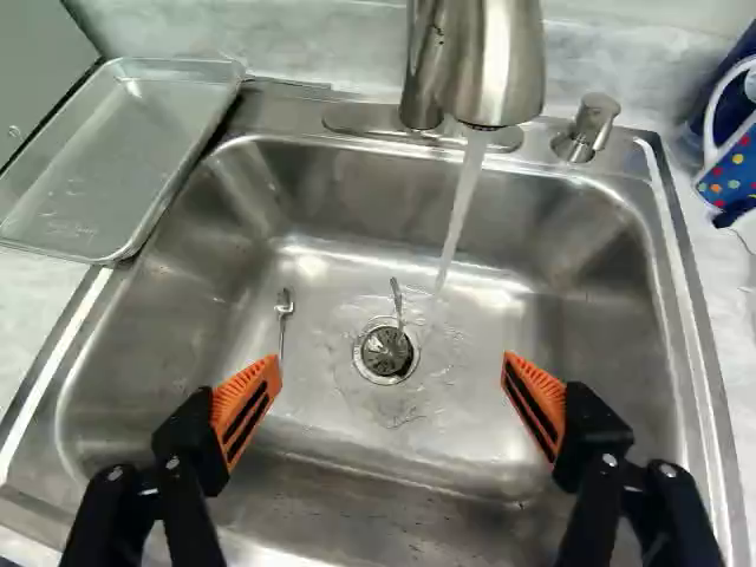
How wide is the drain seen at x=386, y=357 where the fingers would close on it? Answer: about 0.105 m
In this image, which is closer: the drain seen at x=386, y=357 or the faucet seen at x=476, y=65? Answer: the faucet
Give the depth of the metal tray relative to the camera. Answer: about 0.328 m
